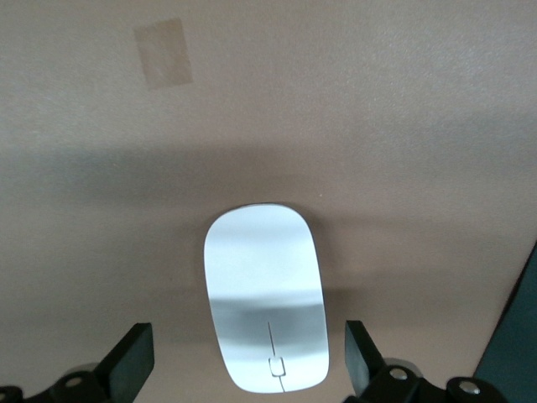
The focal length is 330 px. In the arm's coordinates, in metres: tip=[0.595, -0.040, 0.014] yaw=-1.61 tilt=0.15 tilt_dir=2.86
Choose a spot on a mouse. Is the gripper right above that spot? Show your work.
Mouse: at (260, 253)
Where the gripper would land: (251, 321)
Gap right in the image ≈ 0.006 m
Gap up in the image ≈ 0.037 m
Image right, in the arm's axes = (cos(yaw), sin(yaw)) = (cos(-1.61), sin(-1.61)) = (-0.039, -0.999)
Image up, in the arm's axes = (-sin(yaw), cos(yaw)) = (0.999, -0.039)
Move = gap right × image right + gap up × image up = 0.006 × (-0.039, -0.999) + 0.037 × (0.999, -0.039) = (0.037, -0.007) m
Target = tip + move = (0.595, -0.040) + (0.037, -0.007) = (0.632, -0.047) m
Length of the move = √(0.037² + (-0.007)²) = 0.038 m
Lined up (within 0.02 m)? 0.038 ≥ 0.02, so no
